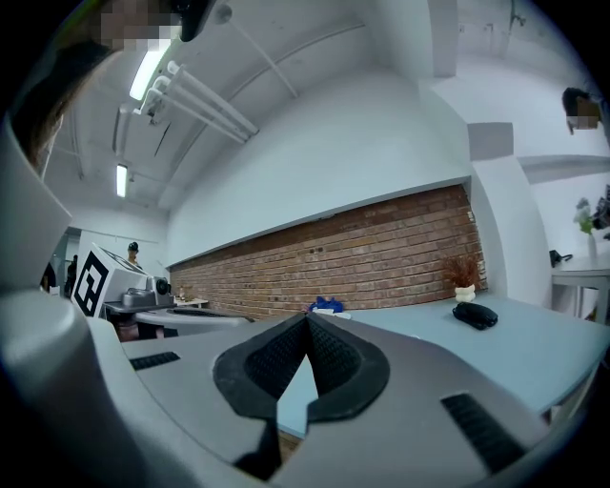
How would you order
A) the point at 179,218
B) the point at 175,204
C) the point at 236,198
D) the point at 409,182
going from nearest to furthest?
1. the point at 409,182
2. the point at 236,198
3. the point at 179,218
4. the point at 175,204

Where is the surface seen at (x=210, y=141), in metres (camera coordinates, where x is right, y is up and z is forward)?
(-1.589, 1.662, 1.804)

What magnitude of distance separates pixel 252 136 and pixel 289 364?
224.6 centimetres

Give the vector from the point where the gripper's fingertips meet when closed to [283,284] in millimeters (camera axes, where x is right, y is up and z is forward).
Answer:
(-190, -296, 1060)

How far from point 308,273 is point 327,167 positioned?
0.802m

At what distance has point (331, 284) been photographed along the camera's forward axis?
978mm

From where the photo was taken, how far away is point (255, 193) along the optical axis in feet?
4.318

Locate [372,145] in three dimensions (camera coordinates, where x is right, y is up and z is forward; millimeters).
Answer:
(448, 673, 832)

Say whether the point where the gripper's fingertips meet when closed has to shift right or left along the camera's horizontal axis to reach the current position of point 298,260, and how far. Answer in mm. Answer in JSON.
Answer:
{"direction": "left", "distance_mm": 60}

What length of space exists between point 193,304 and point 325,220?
205.6 centimetres

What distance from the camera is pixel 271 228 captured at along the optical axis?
1.150 m

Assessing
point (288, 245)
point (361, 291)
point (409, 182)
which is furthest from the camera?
point (288, 245)

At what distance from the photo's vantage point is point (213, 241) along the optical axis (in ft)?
5.246

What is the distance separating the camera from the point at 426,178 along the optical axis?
0.652 m

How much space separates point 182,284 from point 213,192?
2102 mm

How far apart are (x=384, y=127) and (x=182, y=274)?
385.4 cm

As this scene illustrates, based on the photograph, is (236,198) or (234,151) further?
(234,151)

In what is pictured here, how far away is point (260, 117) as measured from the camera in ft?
5.276

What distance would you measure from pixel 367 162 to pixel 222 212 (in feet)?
5.320

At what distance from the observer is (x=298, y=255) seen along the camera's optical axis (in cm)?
113.8

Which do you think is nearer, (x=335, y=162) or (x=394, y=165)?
(x=394, y=165)

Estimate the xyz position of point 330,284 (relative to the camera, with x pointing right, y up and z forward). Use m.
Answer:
(0.162, -0.293, 0.982)

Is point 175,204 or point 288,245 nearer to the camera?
point 288,245

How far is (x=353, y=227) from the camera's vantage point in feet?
3.161

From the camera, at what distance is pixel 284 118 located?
1341mm

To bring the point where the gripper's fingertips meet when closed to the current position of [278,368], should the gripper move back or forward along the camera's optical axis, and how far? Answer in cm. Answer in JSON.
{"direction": "back", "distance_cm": 4.0}

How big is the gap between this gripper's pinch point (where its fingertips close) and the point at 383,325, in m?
0.652
